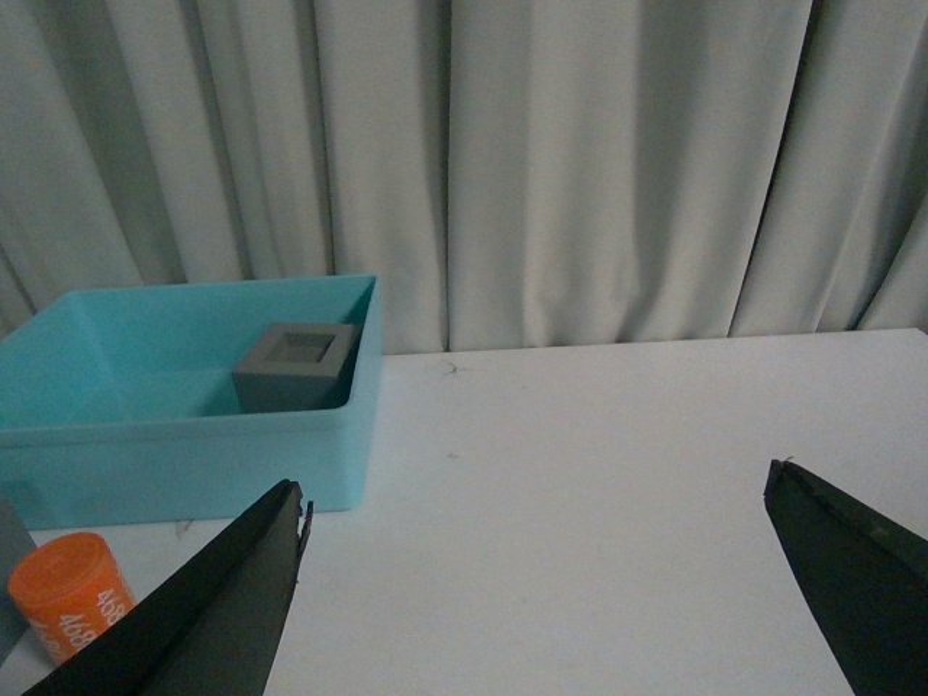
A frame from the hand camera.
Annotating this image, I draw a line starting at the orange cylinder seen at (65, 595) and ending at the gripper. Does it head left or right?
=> right
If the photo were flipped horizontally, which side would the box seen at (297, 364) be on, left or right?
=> right
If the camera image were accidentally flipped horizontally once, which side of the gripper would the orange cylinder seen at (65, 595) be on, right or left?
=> right
